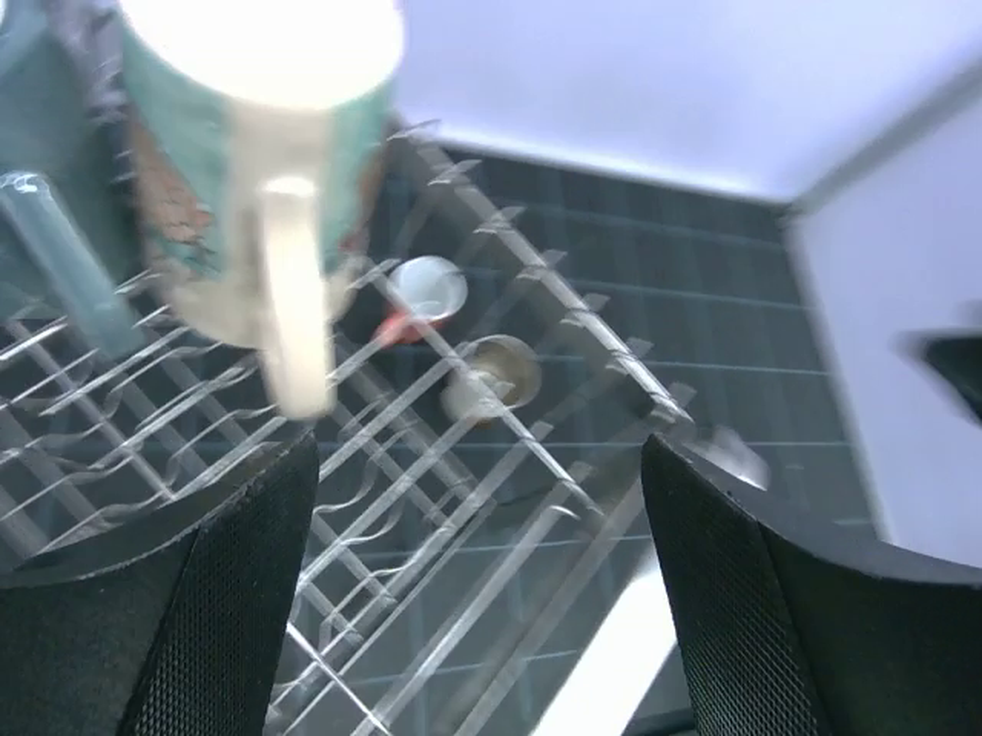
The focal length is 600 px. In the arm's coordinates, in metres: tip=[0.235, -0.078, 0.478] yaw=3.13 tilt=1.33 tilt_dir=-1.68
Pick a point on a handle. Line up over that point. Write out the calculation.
Handle: pixel (59, 249)
Where the gripper would land: (298, 595)
Error right in the image ≈ -0.121 m
Error up in the image ≈ 0.071 m
Image right, in the arm's axes = (cos(yaw), sin(yaw)) = (cos(3.13), sin(3.13)) = (-1.000, 0.012)
Image up, in the arm's axes = (-sin(yaw), cos(yaw)) = (-0.012, -1.000)
Move = error right * image right + error up * image up = -0.121 * (-1.000, 0.012) + 0.071 * (-0.012, -1.000) = (0.120, -0.072) m
Target = tip + move = (0.235, -0.078) + (0.120, -0.072) = (0.355, -0.150) m
Distance to move = sqrt(0.120^2 + (-0.072)^2) = 0.140 m
Lined up already (within 0.02 m)? 0.140 >= 0.02, so no
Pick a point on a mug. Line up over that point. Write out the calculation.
Mug: pixel (261, 98)
Where the gripper would land: (298, 595)
Error right in the image ≈ -0.064 m
Error up in the image ≈ 0.082 m
Image right, in the arm's axes = (cos(yaw), sin(yaw)) = (cos(3.13), sin(3.13)) = (-1.000, 0.012)
Image up, in the arm's axes = (-sin(yaw), cos(yaw)) = (-0.012, -1.000)
Move = error right * image right + error up * image up = -0.064 * (-1.000, 0.012) + 0.082 * (-0.012, -1.000) = (0.063, -0.083) m
Target = tip + move = (0.235, -0.078) + (0.063, -0.083) = (0.298, -0.161) m
Distance to move = sqrt(0.063^2 + (-0.083)^2) = 0.104 m
Lined up already (within 0.02 m)? 0.104 >= 0.02, so no
